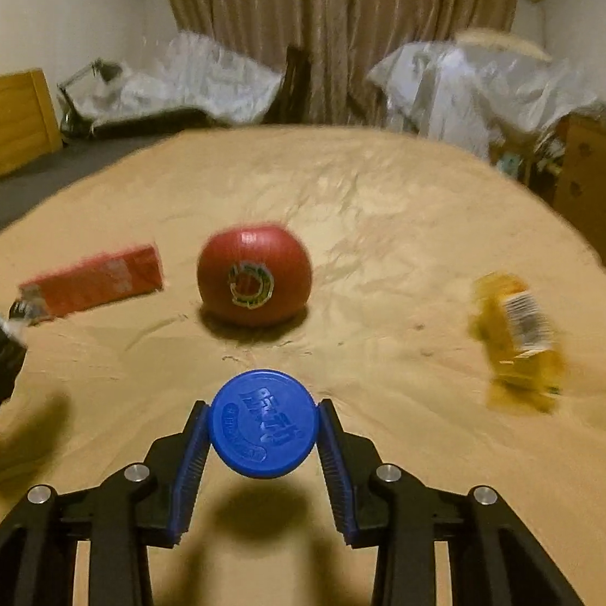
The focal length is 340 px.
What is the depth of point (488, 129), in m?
1.165
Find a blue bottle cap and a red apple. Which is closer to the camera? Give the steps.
Blue bottle cap: pixel (264, 424), depth ≈ 10.4 cm
Red apple: pixel (255, 277), depth ≈ 18.4 cm
Compare the depths: 10.4 < 18.4
Answer: blue bottle cap
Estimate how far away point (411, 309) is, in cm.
23.3
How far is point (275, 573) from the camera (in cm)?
10.8
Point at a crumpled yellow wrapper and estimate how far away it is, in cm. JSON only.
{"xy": [517, 337], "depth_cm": 16.2}
